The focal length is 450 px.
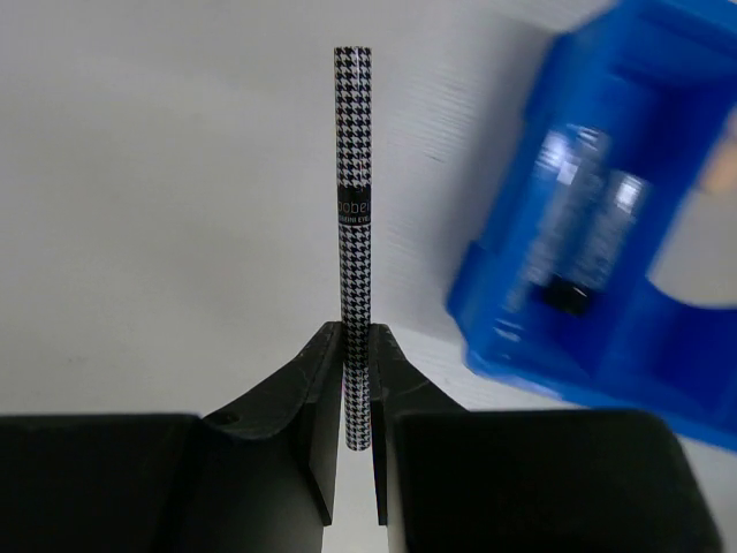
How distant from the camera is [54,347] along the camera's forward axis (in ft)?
1.037

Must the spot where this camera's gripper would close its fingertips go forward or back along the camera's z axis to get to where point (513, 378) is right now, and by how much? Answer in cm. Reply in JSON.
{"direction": "forward", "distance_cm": 8.9}

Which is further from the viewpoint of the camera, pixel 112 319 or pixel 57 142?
pixel 112 319

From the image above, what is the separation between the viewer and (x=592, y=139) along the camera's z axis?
25.0cm

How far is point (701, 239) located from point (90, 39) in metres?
0.380

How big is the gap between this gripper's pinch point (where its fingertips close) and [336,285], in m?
0.162

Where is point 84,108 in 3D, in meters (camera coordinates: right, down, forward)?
(-0.177, -0.107, 0.275)

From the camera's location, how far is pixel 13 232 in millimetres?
294

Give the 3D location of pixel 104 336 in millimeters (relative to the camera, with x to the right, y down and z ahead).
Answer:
(-189, 38, 315)

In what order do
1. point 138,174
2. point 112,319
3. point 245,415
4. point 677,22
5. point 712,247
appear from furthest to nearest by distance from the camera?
point 112,319
point 138,174
point 712,247
point 677,22
point 245,415

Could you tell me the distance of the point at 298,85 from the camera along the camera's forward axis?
0.274 metres

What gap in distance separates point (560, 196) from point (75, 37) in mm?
299

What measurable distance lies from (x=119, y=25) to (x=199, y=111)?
0.209ft

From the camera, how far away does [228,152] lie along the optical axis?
28.4cm

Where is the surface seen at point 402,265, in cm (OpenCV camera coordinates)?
(2.1, -1.2, 30.7)

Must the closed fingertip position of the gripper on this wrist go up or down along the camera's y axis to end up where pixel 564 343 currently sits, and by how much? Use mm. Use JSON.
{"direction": "down", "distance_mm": 24}

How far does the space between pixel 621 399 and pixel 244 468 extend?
25.5cm

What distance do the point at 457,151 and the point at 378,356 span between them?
0.212m

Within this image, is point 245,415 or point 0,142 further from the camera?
point 0,142

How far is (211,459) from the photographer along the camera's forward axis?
43mm

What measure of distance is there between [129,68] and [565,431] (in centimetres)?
31.8

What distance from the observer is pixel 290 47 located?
26.8 cm

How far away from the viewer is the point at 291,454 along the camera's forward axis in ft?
0.216

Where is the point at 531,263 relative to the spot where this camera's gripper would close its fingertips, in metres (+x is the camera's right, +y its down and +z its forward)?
(0.101, -0.028, 0.117)

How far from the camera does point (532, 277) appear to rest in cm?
27.1

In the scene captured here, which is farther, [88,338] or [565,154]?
[88,338]

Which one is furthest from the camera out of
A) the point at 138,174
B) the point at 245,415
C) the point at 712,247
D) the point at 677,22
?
the point at 138,174
